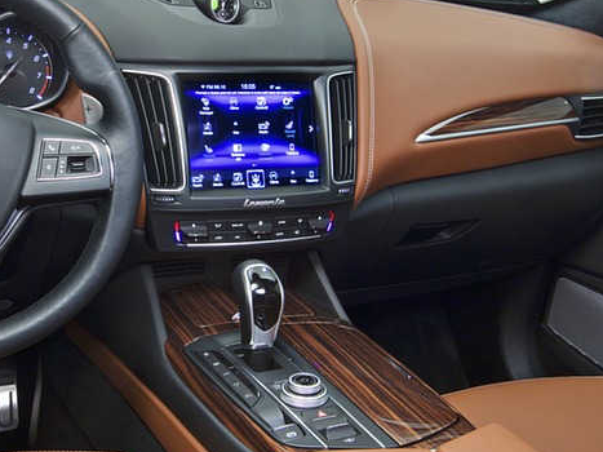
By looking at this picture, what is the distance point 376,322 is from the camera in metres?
2.50

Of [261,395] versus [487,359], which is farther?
[487,359]

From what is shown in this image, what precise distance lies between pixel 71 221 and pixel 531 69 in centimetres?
115

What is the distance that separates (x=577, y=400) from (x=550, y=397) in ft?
0.16

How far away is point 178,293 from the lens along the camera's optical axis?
1786mm

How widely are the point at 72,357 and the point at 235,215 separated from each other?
22.8 inches

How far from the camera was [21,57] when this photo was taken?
1368mm

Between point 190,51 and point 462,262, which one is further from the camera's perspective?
point 462,262

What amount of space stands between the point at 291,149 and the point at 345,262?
1.41 feet

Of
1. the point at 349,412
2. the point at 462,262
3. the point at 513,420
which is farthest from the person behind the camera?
the point at 462,262

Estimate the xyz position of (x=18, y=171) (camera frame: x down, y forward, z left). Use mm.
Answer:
(-77, 1174, 392)

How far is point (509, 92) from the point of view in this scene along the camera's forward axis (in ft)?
6.75

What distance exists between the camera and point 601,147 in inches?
91.3

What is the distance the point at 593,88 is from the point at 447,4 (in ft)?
1.34

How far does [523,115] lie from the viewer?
83.4 inches

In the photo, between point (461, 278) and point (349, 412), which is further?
point (461, 278)

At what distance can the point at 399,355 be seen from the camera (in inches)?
99.0

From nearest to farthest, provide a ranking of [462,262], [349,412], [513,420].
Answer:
[349,412]
[513,420]
[462,262]

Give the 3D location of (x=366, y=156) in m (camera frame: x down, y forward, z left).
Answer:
(-0.14, 1.83, -0.13)

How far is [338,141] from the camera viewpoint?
177 cm

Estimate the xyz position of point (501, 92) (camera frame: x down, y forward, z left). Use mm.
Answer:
(-295, 2041, -438)

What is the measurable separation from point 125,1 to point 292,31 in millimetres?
334

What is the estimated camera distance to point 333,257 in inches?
78.7
